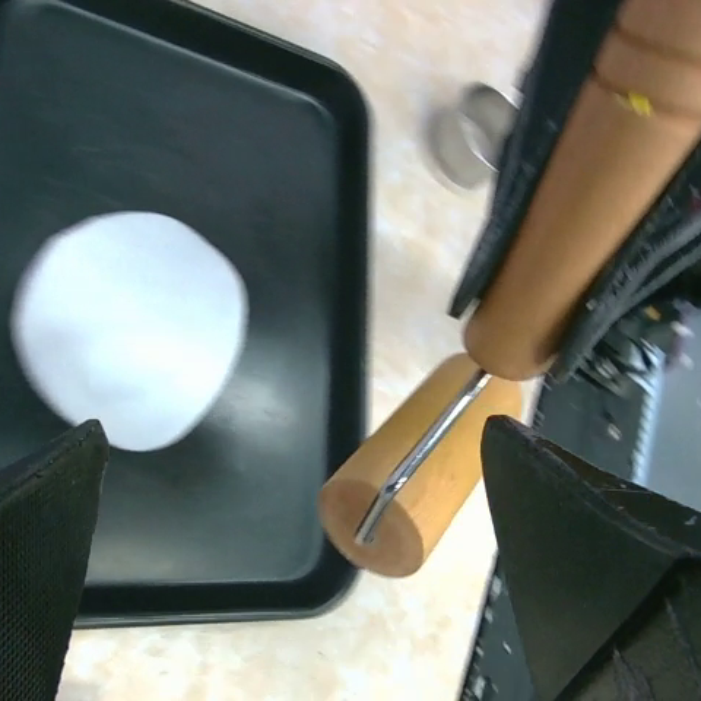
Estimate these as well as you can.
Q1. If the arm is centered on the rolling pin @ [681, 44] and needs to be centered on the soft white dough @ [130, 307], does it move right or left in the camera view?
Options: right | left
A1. left

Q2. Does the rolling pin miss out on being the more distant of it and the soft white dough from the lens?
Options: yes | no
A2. yes

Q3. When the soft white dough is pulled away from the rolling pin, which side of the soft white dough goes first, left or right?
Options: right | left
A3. left

